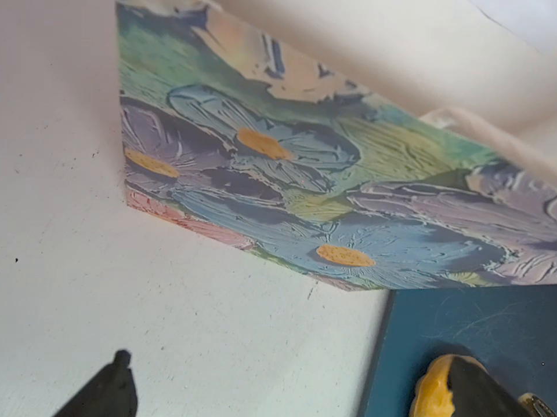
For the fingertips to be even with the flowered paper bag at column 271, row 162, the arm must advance 2 in.
